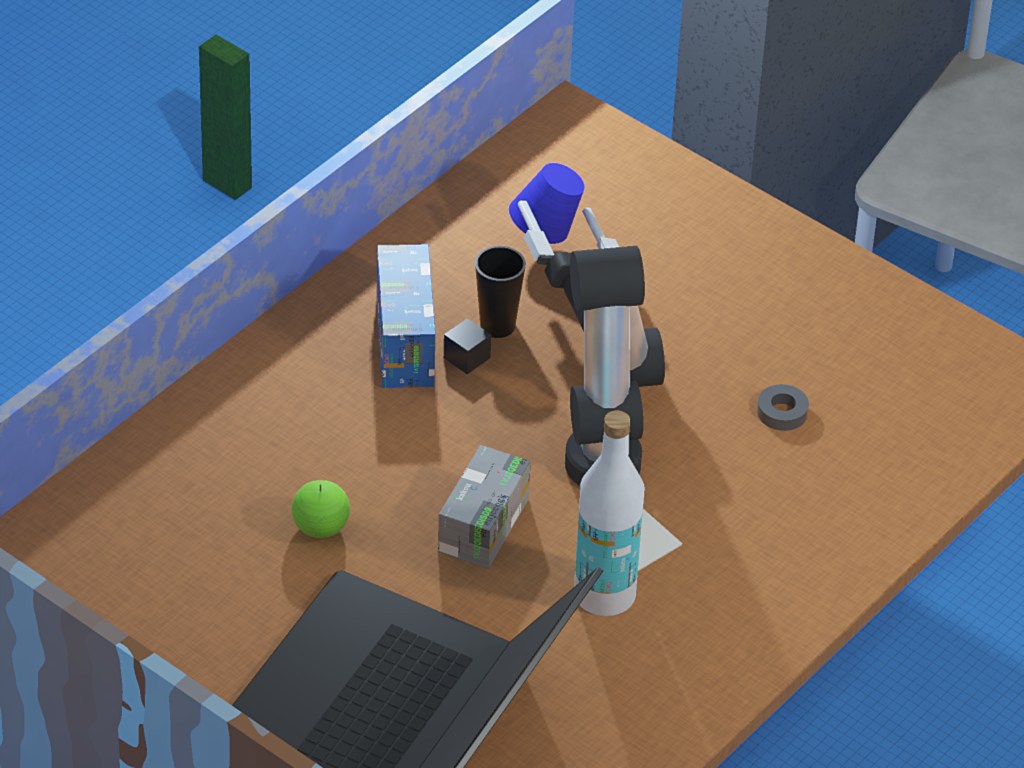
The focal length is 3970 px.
What's the distance to the bottle at pixel (610,522) from the camera position, in centimeters? Round it. Don't use digits.
four hundred sixty-nine centimetres

What depth does the camera see the spot at (368,77) at, in centimeters? Round it. Don't use digits.
six hundred eighty-five centimetres

Given 1000 centimetres, is the cup at pixel (499,288) nearer the camera than that?
yes

What is the Euclidean distance between the bottle at pixel (610,522) and the spot at (358,688), in centimeters? Round it. Don't use digits.
thirty-six centimetres

Guess how far the spot at (393,667) is from the lens. [centimeters] Round it. Don't use digits.
four hundred seventy-two centimetres

Has the box at pixel (405,316) got more than 300 centimetres of space between it and the camera?
yes

Along the viewing direction, how far away is the spot at (327,718), in centimeters? Round it. Don't use digits.
four hundred sixty-six centimetres

depth of the spot at (465,352)
[centimeters] Round it. Don't use digits.
five hundred seven centimetres

